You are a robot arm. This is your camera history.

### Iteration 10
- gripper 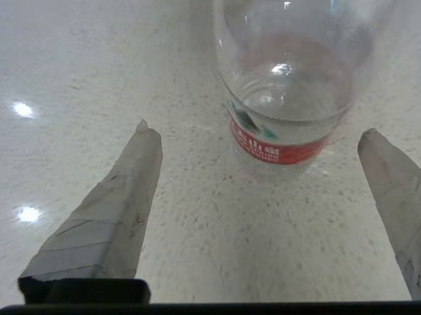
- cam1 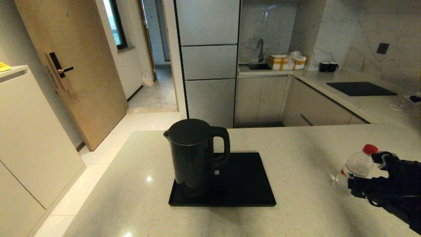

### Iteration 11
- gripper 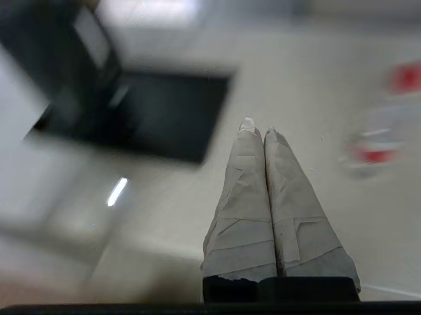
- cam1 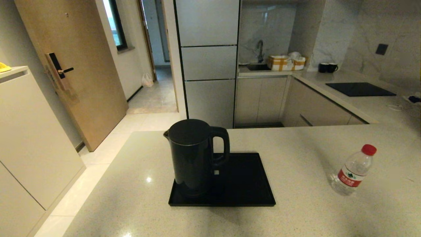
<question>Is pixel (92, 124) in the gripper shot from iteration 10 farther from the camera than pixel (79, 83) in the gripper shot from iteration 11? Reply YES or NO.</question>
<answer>NO</answer>
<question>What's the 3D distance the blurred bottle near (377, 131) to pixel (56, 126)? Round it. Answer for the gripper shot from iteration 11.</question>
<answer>58 centimetres</answer>
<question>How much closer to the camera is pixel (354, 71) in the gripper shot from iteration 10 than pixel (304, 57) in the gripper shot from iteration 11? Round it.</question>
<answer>35 centimetres</answer>
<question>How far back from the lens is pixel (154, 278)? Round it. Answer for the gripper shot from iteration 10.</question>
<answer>20 centimetres</answer>
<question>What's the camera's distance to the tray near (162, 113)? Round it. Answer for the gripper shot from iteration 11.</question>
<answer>54 centimetres</answer>
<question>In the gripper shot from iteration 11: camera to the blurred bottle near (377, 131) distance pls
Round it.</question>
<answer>46 centimetres</answer>
